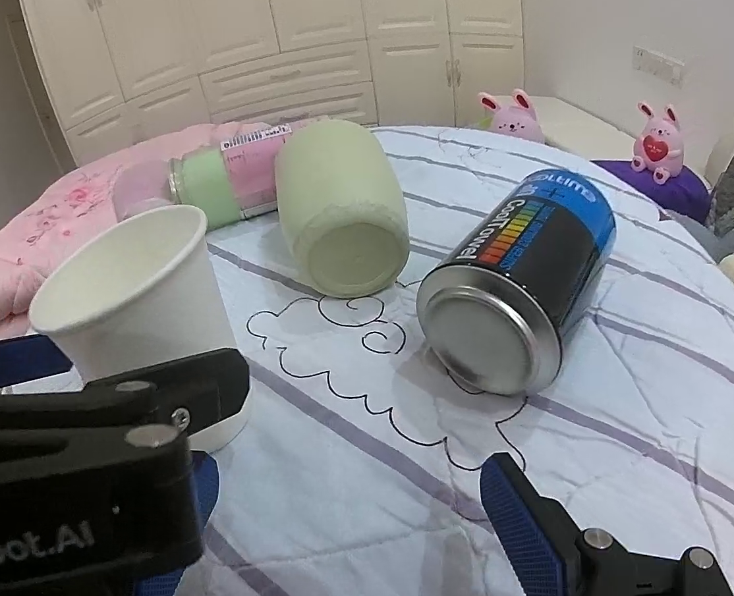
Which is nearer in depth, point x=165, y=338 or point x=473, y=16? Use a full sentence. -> Comparing how far point x=165, y=338 and point x=473, y=16 are from the camera, the nearer is point x=165, y=338.
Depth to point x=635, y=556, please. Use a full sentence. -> The estimated depth of point x=635, y=556 from the camera is 2.4 inches.
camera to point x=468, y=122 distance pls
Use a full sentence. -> The distance between the camera and point x=468, y=122 comes out to 76.1 inches.
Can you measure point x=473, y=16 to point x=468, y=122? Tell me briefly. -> Point x=473, y=16 and point x=468, y=122 sit about 23.1 inches from each other.
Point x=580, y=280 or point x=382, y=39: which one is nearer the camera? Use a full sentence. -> In the depth comparison of point x=580, y=280 and point x=382, y=39, the closer one is point x=580, y=280.
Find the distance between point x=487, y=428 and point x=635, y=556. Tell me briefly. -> From point x=487, y=428 to point x=635, y=556 it is 3.6 inches.
